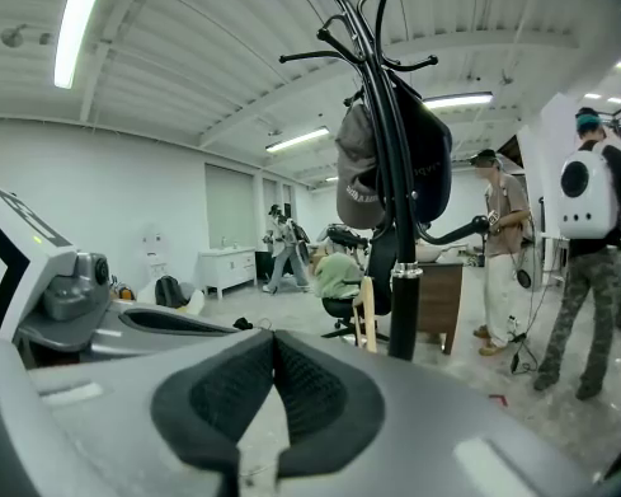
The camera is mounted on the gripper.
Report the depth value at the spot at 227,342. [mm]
Its depth is about 85 millimetres.
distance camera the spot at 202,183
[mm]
Depth: 3102 millimetres.
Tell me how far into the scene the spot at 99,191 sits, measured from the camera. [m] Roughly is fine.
1.59 metres from the camera.
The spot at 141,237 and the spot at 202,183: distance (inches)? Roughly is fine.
They're about 60 inches apart.
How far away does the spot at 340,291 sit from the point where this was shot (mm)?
The depth is 1691 millimetres.
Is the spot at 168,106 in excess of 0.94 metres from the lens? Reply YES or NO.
YES.
